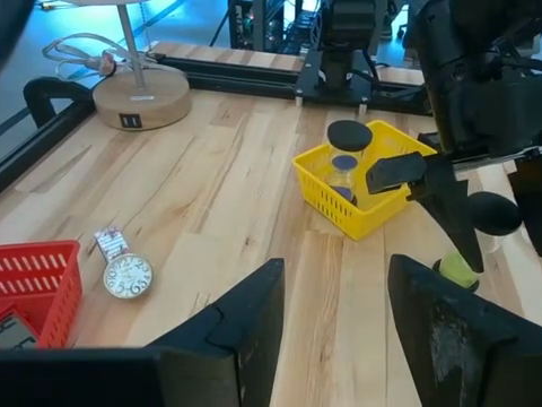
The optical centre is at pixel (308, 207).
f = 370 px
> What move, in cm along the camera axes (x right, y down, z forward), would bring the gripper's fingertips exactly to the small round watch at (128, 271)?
-17.2, 3.9, 21.9
